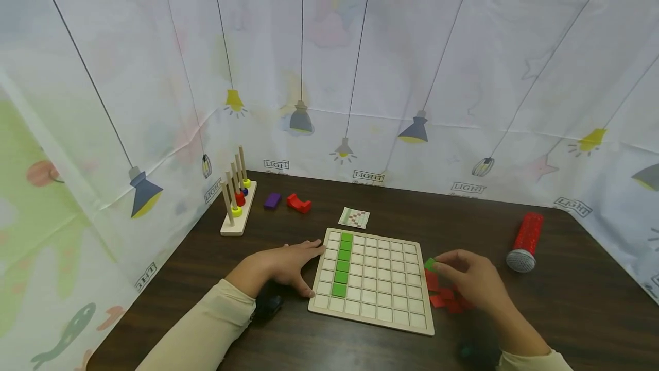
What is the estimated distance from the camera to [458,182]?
0.73 m

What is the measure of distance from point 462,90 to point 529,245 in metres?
0.41

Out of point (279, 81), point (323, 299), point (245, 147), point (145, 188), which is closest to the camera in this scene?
point (145, 188)

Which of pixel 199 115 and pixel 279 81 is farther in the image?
pixel 279 81

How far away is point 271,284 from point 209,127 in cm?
43.4

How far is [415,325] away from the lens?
1.443 ft

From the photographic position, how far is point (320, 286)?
49.7 centimetres

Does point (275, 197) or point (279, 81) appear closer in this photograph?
point (279, 81)

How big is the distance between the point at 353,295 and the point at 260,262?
197mm

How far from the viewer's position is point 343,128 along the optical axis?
66.9 cm

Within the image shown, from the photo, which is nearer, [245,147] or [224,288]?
[224,288]

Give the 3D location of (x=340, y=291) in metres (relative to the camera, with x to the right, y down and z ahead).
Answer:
(0.038, 0.224, 0.488)

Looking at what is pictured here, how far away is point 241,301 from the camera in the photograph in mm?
380

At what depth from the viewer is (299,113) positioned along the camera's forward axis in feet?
2.22

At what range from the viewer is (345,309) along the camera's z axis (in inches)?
18.18

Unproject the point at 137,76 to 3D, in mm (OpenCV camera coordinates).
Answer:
(-248, -166, 343)

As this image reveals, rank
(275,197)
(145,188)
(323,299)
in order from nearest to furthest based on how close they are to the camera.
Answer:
(145,188)
(323,299)
(275,197)

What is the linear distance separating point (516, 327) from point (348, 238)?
0.33 m

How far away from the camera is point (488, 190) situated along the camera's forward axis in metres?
0.73

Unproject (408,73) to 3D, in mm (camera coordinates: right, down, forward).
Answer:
(190, -274, 553)

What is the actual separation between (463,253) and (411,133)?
0.34 metres

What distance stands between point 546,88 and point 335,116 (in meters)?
0.46

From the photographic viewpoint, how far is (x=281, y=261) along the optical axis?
431 millimetres
